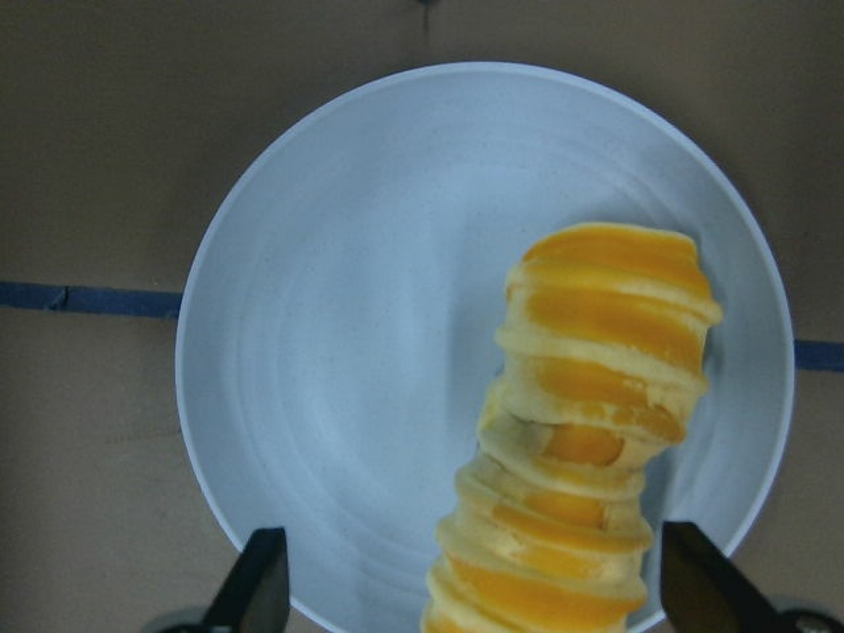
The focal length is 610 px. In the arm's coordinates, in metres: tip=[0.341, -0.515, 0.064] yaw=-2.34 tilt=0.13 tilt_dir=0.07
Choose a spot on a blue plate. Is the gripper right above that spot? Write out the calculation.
Blue plate: pixel (344, 343)
Where the gripper would land: (471, 525)
Error right in the image ≈ -0.047 m
Error up in the image ≈ 0.048 m
Image right, in the arm's axes = (cos(yaw), sin(yaw)) = (cos(-2.34), sin(-2.34)) = (-0.696, -0.718)
Image up, in the arm's axes = (-sin(yaw), cos(yaw)) = (0.718, -0.696)
Move = error right * image right + error up * image up = -0.047 * (-0.696, -0.718) + 0.048 * (0.718, -0.696) = (0.067, 0.000) m
Goal = tip + move = (0.341, -0.515) + (0.067, 0.000) = (0.408, -0.515) m
Length of the move = sqrt(0.067^2 + 0.000^2) = 0.067 m
Lined up (within 0.02 m)? 0.067 >= 0.02, so no
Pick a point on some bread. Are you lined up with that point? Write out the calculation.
Bread: pixel (600, 397)
Where the gripper would land: (471, 525)
Error right in the image ≈ 0.035 m
Error up in the image ≈ 0.035 m
Image right, in the arm's axes = (cos(yaw), sin(yaw)) = (cos(-2.34), sin(-2.34)) = (-0.696, -0.718)
Image up, in the arm's axes = (-sin(yaw), cos(yaw)) = (0.718, -0.696)
Move = error right * image right + error up * image up = 0.035 * (-0.696, -0.718) + 0.035 * (0.718, -0.696) = (0.001, -0.049) m
Goal = tip + move = (0.341, -0.515) + (0.001, -0.049) = (0.342, -0.564) m
Length of the move = sqrt(0.001^2 + (-0.049)^2) = 0.049 m
Lined up (within 0.02 m)? 0.049 >= 0.02, so no
